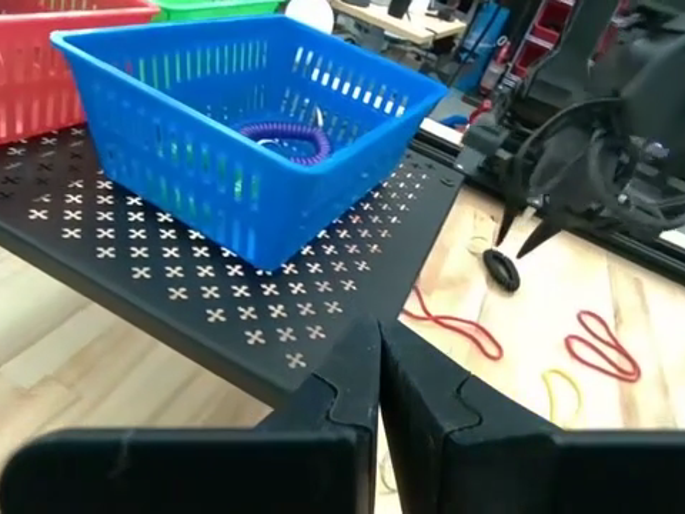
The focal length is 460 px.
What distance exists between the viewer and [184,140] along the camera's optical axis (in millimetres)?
153

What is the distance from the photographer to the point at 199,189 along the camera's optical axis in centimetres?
16.6

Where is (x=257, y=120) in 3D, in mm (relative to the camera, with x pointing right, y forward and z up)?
(-51, 278, 82)

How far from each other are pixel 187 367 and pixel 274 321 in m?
0.160

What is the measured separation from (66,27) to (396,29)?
5.629 feet

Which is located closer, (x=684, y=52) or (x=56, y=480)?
(x=56, y=480)

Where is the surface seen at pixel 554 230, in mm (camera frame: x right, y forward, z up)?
(195, 426, 24)

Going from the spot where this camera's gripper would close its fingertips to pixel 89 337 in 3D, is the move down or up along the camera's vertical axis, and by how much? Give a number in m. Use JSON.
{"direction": "down", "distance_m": 0.032}

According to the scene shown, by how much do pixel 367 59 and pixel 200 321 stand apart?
0.585ft

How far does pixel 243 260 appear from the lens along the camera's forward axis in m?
0.185

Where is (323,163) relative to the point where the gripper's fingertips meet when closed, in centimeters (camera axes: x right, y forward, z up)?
(-1.5, 3.1, 4.8)

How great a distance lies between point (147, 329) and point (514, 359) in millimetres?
324

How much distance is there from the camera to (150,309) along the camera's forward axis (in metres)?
0.154

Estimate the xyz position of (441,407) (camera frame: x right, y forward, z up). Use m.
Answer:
(0.014, 0.064, -0.021)

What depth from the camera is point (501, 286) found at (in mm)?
472

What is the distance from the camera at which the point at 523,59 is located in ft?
11.473

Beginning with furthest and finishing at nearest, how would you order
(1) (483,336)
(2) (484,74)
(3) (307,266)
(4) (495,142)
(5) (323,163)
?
(2) (484,74)
(4) (495,142)
(1) (483,336)
(3) (307,266)
(5) (323,163)

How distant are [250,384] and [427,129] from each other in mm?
640

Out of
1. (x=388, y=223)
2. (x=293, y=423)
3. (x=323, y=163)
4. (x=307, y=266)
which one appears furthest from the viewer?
(x=388, y=223)

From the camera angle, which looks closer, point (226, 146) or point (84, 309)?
point (226, 146)

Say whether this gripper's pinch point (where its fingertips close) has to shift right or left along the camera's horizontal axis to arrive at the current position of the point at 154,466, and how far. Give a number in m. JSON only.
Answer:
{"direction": "left", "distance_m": 0.023}

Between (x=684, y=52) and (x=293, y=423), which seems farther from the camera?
(x=684, y=52)

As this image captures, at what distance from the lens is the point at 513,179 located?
434 millimetres

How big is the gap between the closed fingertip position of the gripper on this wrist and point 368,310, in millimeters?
75

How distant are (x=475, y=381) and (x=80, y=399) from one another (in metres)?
0.263

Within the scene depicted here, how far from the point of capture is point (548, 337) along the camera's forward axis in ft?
1.410

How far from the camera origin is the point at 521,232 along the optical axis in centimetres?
57.5
